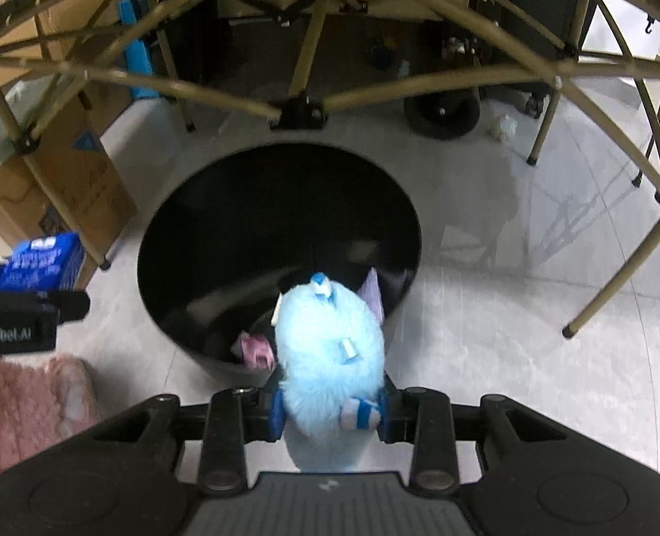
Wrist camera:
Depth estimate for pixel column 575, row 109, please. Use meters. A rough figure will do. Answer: 0.90 m from the camera.
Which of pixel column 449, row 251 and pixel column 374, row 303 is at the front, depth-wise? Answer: Pixel column 374, row 303 is closest.
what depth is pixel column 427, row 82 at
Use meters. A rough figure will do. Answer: Pixel column 427, row 82 sits about 0.25 m away.
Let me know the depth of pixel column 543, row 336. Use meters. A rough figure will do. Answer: Maybe 0.49 m.
